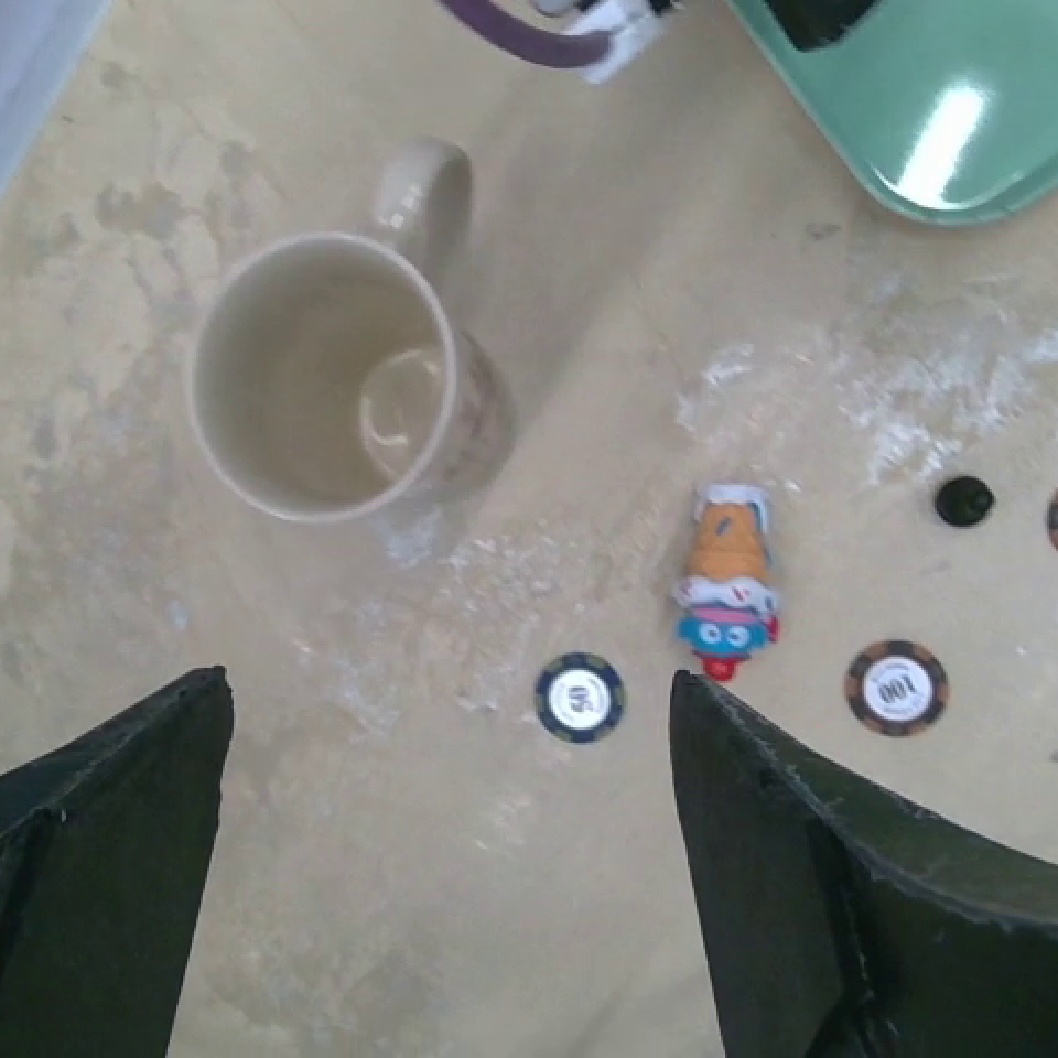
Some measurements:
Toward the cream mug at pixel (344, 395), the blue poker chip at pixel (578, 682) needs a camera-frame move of 10.2 cm to the left, 12.5 cm up and 1.0 cm back.
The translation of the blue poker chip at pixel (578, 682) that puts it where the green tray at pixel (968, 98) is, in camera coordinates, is 15.6 cm to the right, 24.2 cm up and 3.9 cm back.
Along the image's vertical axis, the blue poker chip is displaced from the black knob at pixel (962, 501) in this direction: down.
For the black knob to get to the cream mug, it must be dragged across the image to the left.
